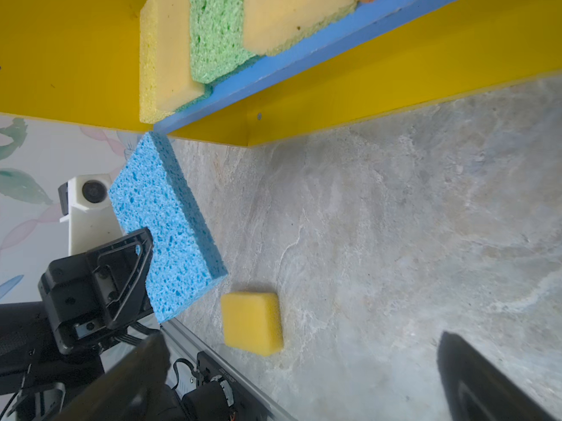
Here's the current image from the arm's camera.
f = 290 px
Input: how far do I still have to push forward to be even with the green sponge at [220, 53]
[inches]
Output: 5.7 in
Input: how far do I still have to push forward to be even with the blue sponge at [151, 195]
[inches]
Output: 5.2 in
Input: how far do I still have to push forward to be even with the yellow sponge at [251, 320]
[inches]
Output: 8.2 in
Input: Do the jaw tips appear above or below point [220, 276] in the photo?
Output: below
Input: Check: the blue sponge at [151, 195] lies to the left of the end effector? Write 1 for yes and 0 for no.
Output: 1
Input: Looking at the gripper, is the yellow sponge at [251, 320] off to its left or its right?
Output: left
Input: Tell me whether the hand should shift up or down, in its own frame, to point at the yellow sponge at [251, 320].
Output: down
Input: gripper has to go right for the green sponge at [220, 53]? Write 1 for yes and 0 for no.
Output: 0
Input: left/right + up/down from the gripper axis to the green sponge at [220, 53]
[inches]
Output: 2.0 in to the left / 3.0 in up
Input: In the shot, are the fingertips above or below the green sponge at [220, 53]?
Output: below
